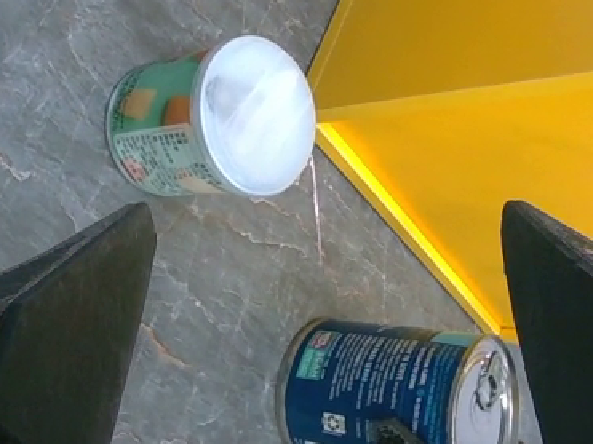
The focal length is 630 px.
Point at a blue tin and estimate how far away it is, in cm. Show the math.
Location: (350, 376)
Opposite edges: (278, 376), (516, 424)
Span in pixels = sqrt((516 - 278)**2 + (424 - 376)**2) = 243 px
Physical span ~ 13.3 cm
Distance from the camera = focal length * physical span / span in pixels = 630 * 13.3 / 243 = 34.5 cm
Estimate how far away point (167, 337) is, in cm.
29.7
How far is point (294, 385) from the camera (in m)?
0.350
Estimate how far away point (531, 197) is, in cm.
38.7
